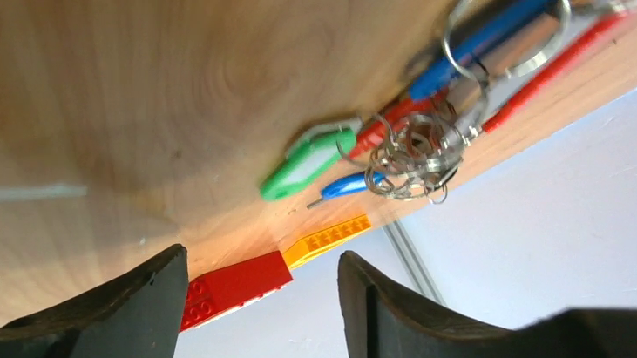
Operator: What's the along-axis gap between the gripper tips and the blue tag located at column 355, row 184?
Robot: 0.057 metres
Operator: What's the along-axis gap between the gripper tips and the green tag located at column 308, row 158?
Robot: 0.008 metres
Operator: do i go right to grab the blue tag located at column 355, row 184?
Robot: yep
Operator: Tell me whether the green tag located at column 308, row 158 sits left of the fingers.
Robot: nope
